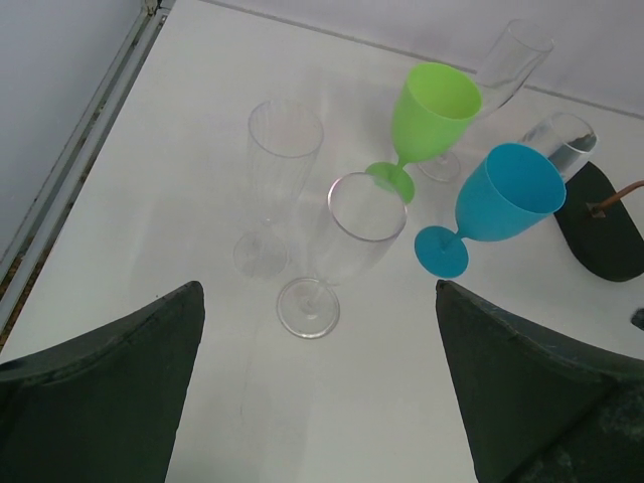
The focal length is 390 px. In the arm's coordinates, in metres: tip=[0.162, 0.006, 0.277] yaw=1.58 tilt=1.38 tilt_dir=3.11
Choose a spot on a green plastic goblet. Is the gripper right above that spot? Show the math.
Green plastic goblet: at (439, 100)
Going straight down, the gripper lands at: (265, 391)
Error right in the image ≈ 0.164 m
Error up in the image ≈ 0.293 m
Image right, in the arm's axes = (cos(yaw), sin(yaw)) = (cos(1.58), sin(1.58)) = (-0.009, 1.000)
Image up, in the arm's axes = (-sin(yaw), cos(yaw)) = (-1.000, -0.009)
Move = error right × image right + error up × image up = 0.164 × (-0.009, 1.000) + 0.293 × (-1.000, -0.009) = (-0.294, 0.161) m
Goal = tip + move = (0.162, 0.006) + (-0.294, 0.161) = (-0.132, 0.167) m
Distance to move = √((-0.294)² + 0.161²) = 0.335 m
Lined up (within 0.02 m)? 0.335 ≥ 0.02, so no
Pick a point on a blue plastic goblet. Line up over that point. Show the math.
Blue plastic goblet: at (515, 188)
Going straight down, the gripper lands at: (265, 391)
Error right in the image ≈ 0.239 m
Error up in the image ≈ 0.188 m
Image right, in the arm's axes = (cos(yaw), sin(yaw)) = (cos(1.58), sin(1.58)) = (-0.009, 1.000)
Image up, in the arm's axes = (-sin(yaw), cos(yaw)) = (-1.000, -0.009)
Move = error right × image right + error up × image up = 0.239 × (-0.009, 1.000) + 0.188 × (-1.000, -0.009) = (-0.190, 0.237) m
Goal = tip + move = (0.162, 0.006) + (-0.190, 0.237) = (-0.028, 0.243) m
Distance to move = √((-0.190)² + 0.237²) = 0.304 m
Lined up already (within 0.02 m)? 0.304 ≥ 0.02, so no
